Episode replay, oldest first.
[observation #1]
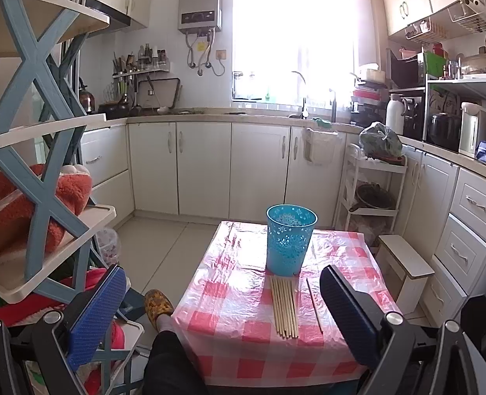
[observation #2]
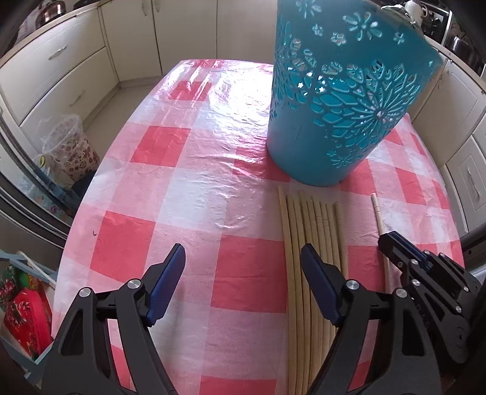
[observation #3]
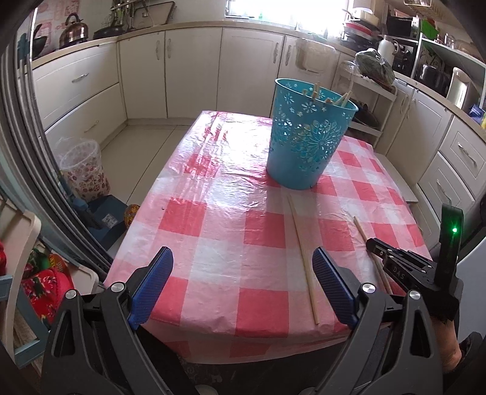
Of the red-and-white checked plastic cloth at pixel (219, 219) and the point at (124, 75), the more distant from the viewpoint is the point at (124, 75).
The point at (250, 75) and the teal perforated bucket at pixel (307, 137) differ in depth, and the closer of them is the teal perforated bucket at pixel (307, 137).
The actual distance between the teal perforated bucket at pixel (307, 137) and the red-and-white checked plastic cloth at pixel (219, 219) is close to 161 mm.
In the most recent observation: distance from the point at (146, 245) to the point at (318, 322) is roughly 218 mm
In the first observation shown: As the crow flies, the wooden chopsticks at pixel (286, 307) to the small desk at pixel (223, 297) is 146 mm.
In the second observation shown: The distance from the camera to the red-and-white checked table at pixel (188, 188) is 160 mm.
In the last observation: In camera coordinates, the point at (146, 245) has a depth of 199 mm.
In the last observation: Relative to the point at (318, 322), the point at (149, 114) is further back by 1053 mm.
